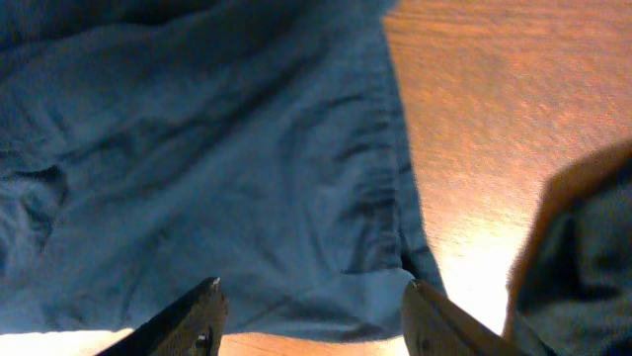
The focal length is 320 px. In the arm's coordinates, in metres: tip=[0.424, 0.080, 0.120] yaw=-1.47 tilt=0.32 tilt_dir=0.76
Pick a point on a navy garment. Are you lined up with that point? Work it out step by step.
Navy garment: at (204, 158)
Going straight down, the gripper lands at: (351, 198)
Error right in the picture ≈ -0.101 m
Error up in the picture ≈ 0.024 m
Picture right, in the arm's axes = (cos(yaw), sin(yaw)) = (cos(-1.47), sin(-1.47)) = (0.101, -0.995)
Picture up, in the arm's axes = (-sin(yaw), cos(yaw)) = (0.995, 0.101)
Move = error right × picture right + error up × picture up = -0.101 × (0.101, -0.995) + 0.024 × (0.995, 0.101) = (0.014, 0.103) m
Goal = tip + move = (0.424, 0.080) + (0.014, 0.103) = (0.438, 0.183) m
Length of the move = √(0.014² + 0.103²) = 0.104 m
Lined up (within 0.02 m)? 0.104 ≥ 0.02, so no
